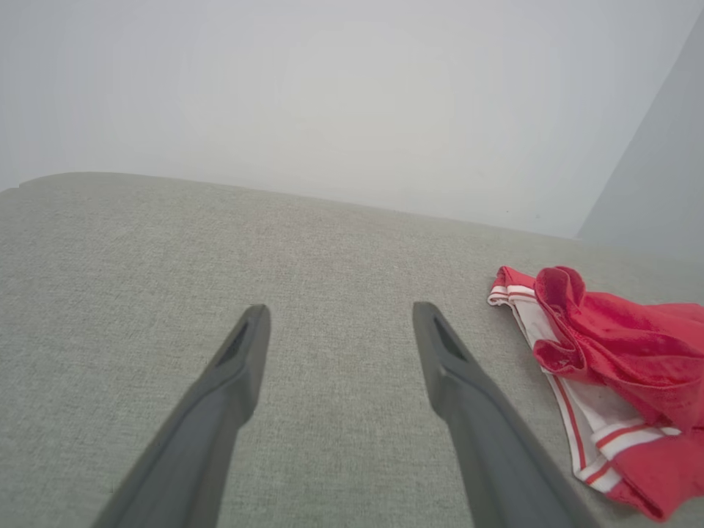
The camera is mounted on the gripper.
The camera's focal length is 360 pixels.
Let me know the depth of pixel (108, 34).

52.7 centimetres

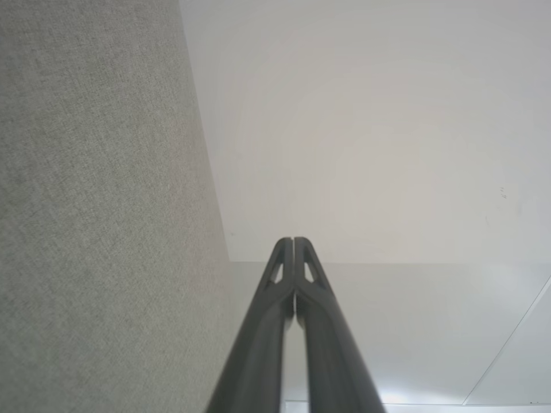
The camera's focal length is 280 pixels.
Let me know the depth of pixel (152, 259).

24.6 centimetres

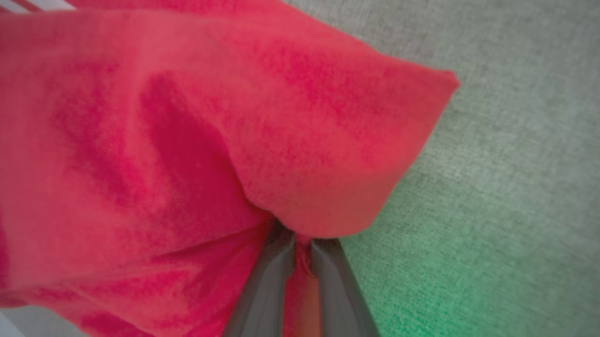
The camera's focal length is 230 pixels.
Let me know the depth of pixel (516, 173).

7.4 centimetres

